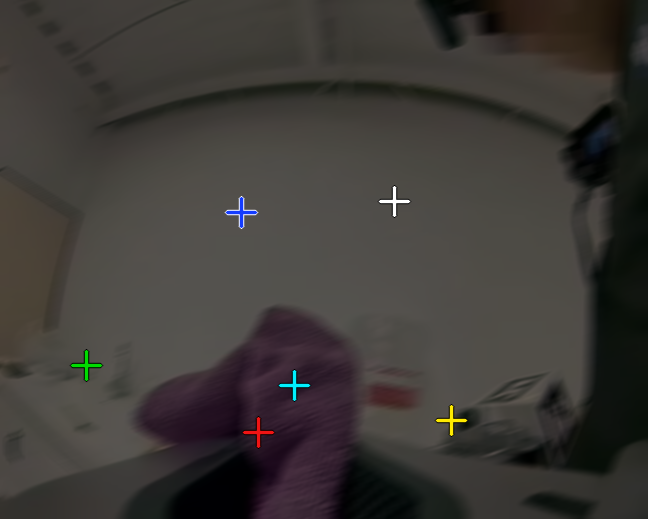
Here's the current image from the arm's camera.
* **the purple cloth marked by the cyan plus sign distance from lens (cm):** 8
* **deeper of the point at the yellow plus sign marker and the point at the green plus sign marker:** point at the green plus sign marker
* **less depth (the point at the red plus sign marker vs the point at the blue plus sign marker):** point at the red plus sign marker
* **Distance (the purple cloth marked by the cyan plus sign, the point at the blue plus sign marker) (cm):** 121
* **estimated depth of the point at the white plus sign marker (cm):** 116
